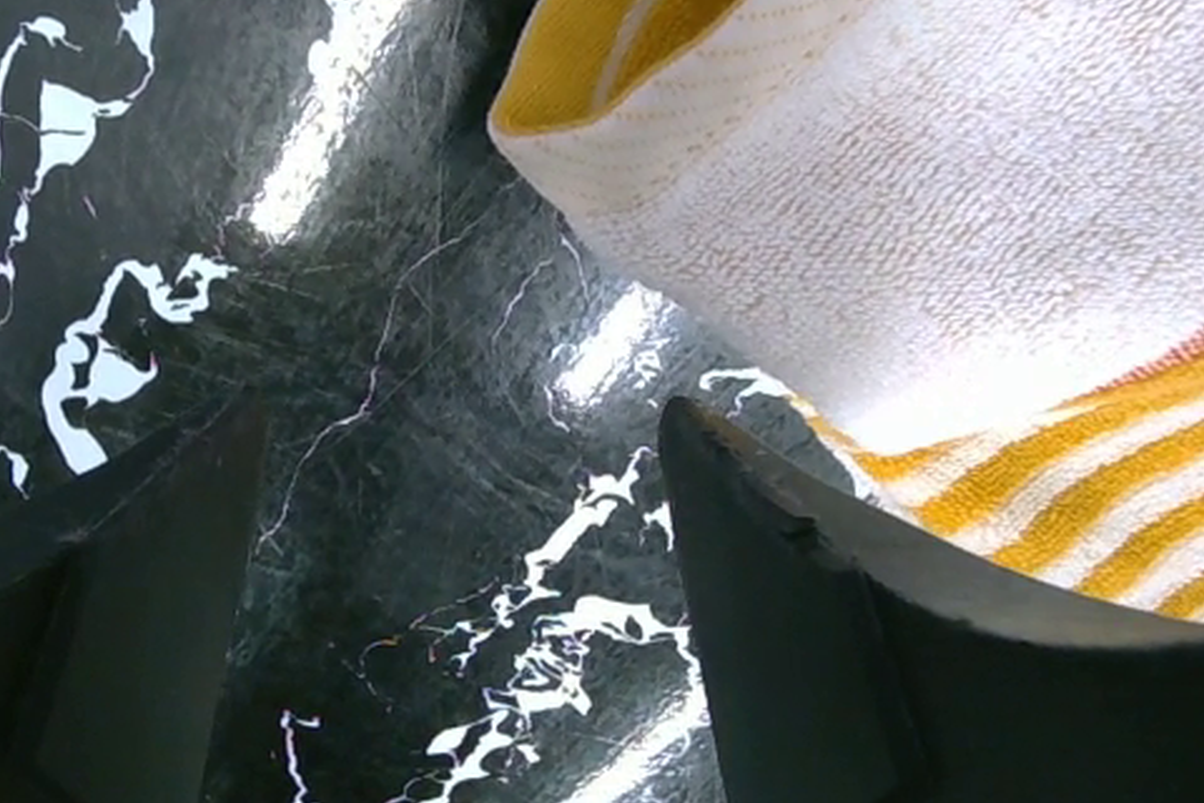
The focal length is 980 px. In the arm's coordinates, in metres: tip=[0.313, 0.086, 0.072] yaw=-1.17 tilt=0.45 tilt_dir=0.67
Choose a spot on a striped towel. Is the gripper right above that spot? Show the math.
Striped towel: pixel (758, 61)
Going straight down, the gripper lands at: (505, 262)
Offset right in the picture ≈ 0.038 m
Offset up in the picture ≈ 0.054 m
Picture right, in the arm's axes = (cos(yaw), sin(yaw)) = (cos(-1.17), sin(-1.17)) = (0.390, -0.921)
Picture up, in the arm's axes = (-sin(yaw), cos(yaw)) = (0.921, 0.390)
Move = offset right × picture right + offset up × picture up = 0.038 × (0.390, -0.921) + 0.054 × (0.921, 0.390) = (0.065, -0.014) m
Goal = tip + move = (0.313, 0.086) + (0.065, -0.014) = (0.378, 0.072) m
Distance to move = √(0.065² + (-0.014)²) = 0.066 m
Lined up (within 0.02 m)? 0.066 ≥ 0.02, so no
